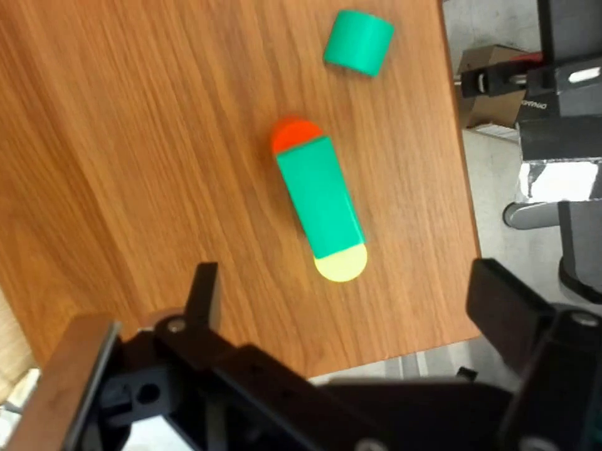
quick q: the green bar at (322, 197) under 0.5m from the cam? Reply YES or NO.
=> YES
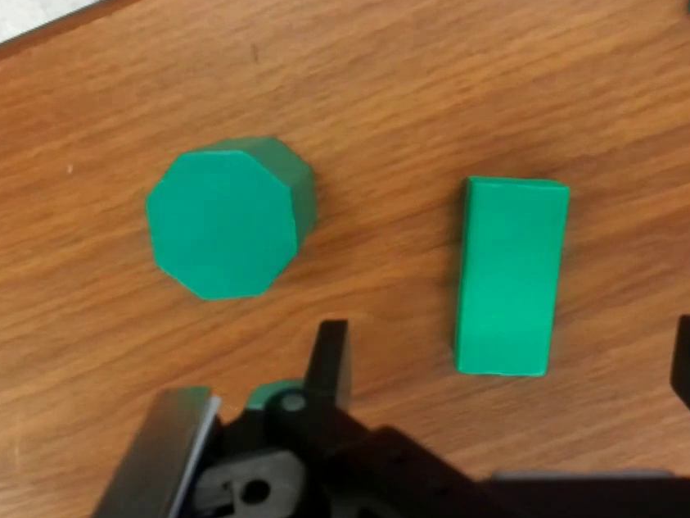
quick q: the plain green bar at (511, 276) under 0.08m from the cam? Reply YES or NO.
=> NO
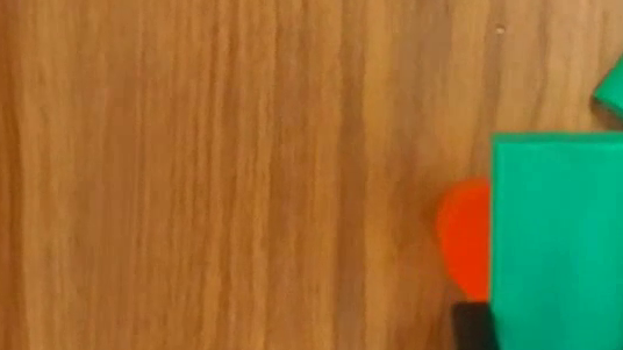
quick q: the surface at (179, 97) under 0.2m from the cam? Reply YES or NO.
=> NO
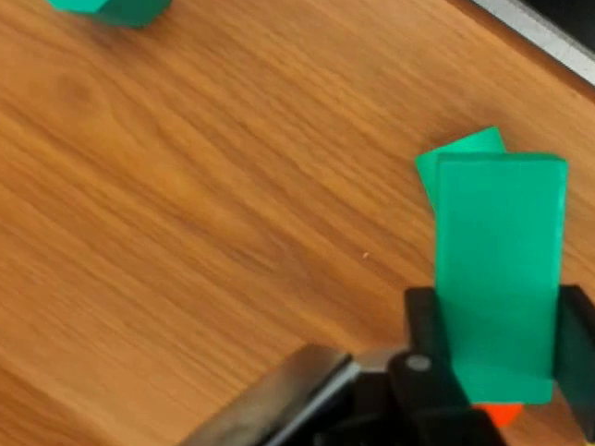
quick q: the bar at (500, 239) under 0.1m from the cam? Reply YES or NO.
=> NO
